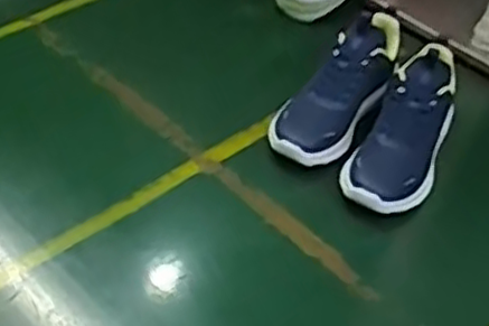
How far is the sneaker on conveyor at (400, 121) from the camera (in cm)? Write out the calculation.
Opposite edges: (448, 47), (360, 207)
Actual span ≈ 19.4 cm
Span in pixels = sqrt((448 - 360)^2 + (207 - 47)^2) = 183 px
Focal length ≈ 760 px
Depth = focal length * actual span / span in pixels = 760 * 19.4 / 183 = 80.6 cm
